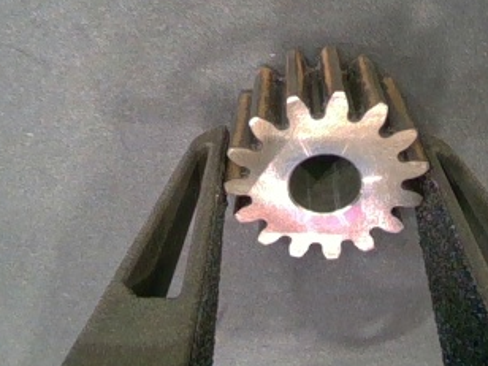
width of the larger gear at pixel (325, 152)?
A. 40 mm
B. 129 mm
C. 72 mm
A
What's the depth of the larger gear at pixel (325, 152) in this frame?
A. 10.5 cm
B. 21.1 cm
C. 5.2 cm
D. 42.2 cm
A
